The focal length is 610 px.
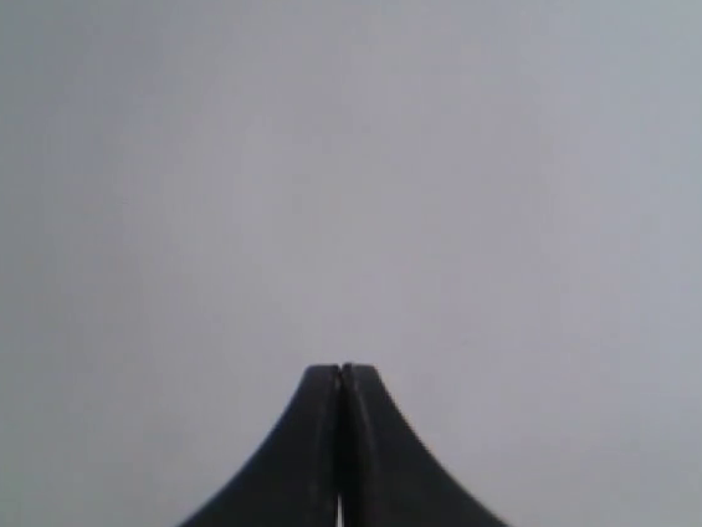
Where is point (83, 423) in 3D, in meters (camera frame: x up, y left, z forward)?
(-0.168, 0.281, 0.648)

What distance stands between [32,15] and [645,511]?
82.2 centimetres

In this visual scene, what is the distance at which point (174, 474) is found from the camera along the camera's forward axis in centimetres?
65.0

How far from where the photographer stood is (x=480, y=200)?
65.2 centimetres

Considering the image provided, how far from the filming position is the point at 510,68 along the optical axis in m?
0.64

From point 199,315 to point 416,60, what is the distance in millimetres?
354

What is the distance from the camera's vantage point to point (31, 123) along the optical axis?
0.63 m

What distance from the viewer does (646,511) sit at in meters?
0.67

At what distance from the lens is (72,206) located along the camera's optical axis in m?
0.64

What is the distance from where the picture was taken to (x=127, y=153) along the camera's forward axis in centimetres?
63.8

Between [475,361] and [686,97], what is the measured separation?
352 millimetres

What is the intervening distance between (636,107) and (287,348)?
1.462 feet

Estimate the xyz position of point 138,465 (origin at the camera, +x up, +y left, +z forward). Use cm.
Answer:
(-21.1, 22.3, 64.9)

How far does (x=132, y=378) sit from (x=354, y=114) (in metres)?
0.36

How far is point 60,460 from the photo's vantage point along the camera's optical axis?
648 millimetres

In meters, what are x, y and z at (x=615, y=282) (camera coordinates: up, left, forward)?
(-0.020, -0.280, 0.658)

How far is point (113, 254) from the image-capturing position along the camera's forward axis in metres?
0.64

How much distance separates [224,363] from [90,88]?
1.048ft
